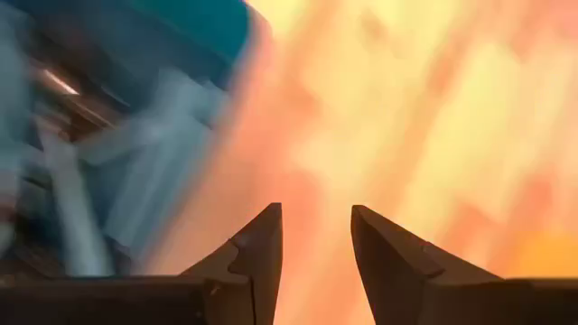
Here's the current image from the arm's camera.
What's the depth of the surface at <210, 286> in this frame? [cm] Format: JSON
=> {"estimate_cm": 4}
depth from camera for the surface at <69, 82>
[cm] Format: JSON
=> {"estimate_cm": 18}
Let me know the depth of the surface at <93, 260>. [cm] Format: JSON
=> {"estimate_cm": 18}
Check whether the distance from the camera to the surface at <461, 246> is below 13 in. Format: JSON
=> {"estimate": true}
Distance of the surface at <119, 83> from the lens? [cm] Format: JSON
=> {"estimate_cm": 19}
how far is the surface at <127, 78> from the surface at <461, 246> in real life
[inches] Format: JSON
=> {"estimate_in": 11}
